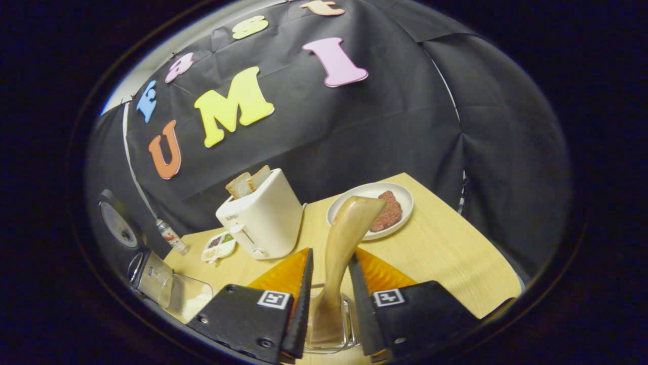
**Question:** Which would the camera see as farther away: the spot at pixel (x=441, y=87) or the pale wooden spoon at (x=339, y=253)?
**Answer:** spot at pixel (x=441, y=87)

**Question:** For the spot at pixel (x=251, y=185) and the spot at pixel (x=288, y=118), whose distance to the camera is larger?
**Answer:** spot at pixel (x=288, y=118)

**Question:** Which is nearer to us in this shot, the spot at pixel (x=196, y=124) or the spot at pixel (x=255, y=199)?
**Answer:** spot at pixel (x=255, y=199)

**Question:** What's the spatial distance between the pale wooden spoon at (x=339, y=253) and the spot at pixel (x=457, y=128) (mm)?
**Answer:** 796

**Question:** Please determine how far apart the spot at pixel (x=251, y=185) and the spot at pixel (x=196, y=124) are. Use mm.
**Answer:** 575

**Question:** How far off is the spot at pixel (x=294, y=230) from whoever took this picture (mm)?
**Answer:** 355

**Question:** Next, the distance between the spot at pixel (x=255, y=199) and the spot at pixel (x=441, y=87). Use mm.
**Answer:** 827

